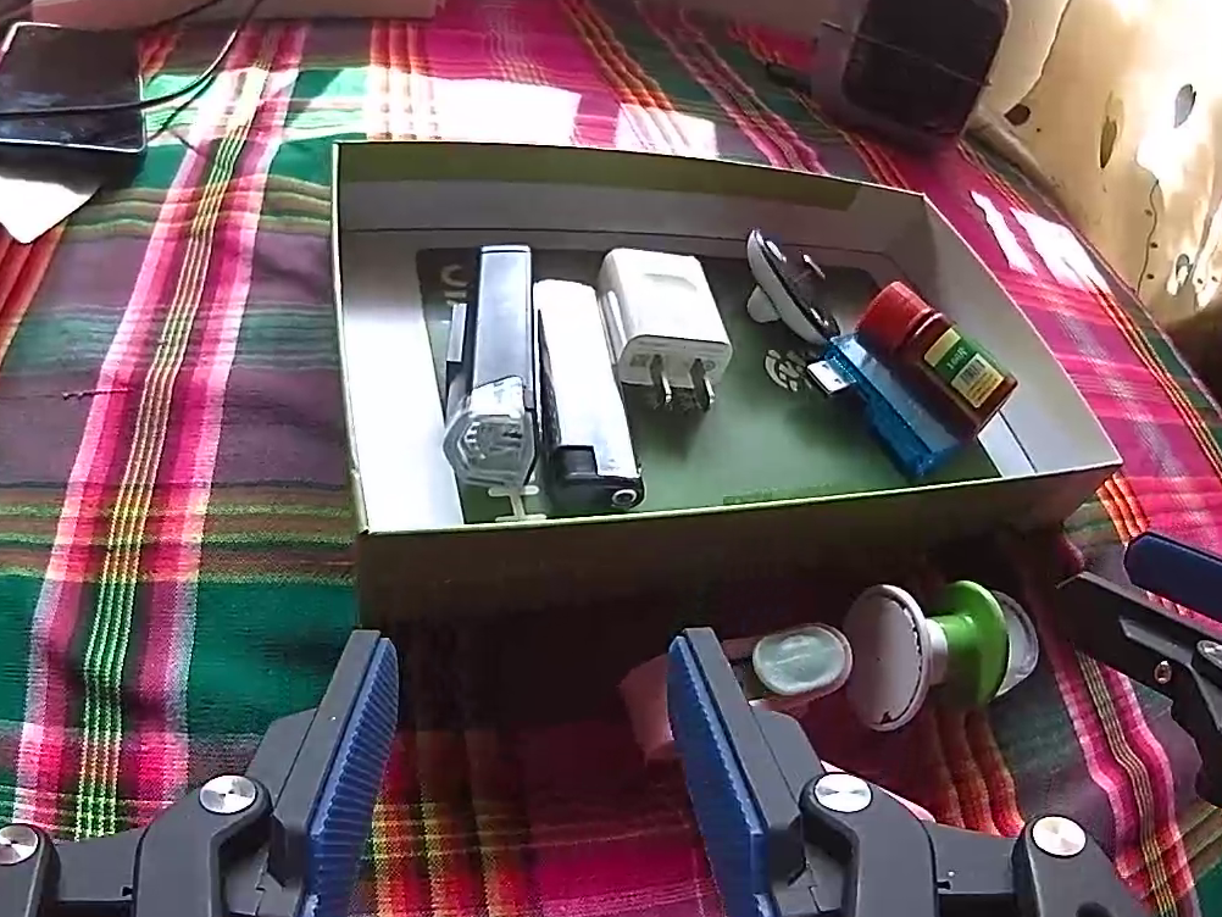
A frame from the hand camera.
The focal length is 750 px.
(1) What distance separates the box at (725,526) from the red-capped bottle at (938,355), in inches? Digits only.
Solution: 4.9
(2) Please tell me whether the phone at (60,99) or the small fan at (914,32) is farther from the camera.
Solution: small fan
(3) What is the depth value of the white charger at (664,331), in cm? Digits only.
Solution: 20.6
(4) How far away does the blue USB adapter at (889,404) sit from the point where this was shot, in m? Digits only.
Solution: 0.216
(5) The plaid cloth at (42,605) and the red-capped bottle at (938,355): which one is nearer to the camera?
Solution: plaid cloth
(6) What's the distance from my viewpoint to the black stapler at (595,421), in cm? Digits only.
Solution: 19.2
